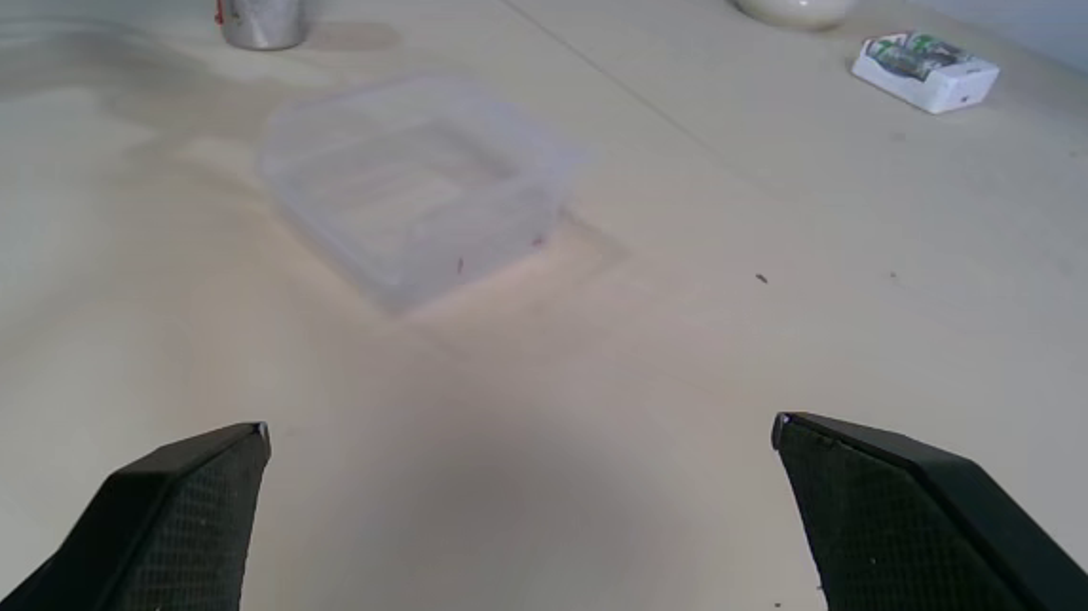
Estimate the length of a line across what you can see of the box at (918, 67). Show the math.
Physical size ~ 8.8 cm
Endpoints: (864, 42), (982, 98)
Size in the image = sqrt((982 - 864)**2 + (98 - 42)**2) = 131 px
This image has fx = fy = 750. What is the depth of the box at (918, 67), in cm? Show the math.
Distance from the camera = focal length * physical size / size in the image = 750 * 8.8 / 131 = 50.4 cm
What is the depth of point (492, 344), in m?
0.293
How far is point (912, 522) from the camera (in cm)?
7.3
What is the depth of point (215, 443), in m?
0.088
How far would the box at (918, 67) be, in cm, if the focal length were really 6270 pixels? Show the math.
Distance from the camera = focal length * physical size / size in the image = 6270 * 8.8 / 131 = 421.2 cm
